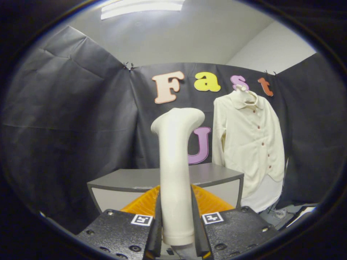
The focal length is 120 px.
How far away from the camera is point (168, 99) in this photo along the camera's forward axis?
891mm

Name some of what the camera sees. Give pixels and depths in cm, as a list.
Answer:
- grey table (211, 175): 35.5 cm
- cream long-sleeved shirt (250, 145): 46.4 cm
- white garment steamer (176, 170): 13.1 cm

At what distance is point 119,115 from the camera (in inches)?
27.54

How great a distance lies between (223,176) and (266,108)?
0.565m

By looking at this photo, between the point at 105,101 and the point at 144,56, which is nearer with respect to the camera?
the point at 105,101

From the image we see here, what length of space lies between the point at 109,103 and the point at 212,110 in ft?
2.439

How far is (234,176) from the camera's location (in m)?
0.305

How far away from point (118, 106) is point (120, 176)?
0.518 m

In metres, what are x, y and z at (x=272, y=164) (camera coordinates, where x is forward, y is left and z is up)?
(0.441, -0.526, -0.203)

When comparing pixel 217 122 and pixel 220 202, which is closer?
pixel 220 202

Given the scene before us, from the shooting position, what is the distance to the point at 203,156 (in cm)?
81.4

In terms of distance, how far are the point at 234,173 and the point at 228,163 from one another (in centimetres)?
12.1

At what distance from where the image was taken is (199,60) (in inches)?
82.98

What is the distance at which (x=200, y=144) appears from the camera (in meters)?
0.827

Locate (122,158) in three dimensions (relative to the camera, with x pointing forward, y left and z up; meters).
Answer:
(0.617, 0.292, -0.183)

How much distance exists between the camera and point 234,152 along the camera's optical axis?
455mm

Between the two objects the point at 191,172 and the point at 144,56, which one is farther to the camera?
the point at 144,56

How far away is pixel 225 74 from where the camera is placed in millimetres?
963
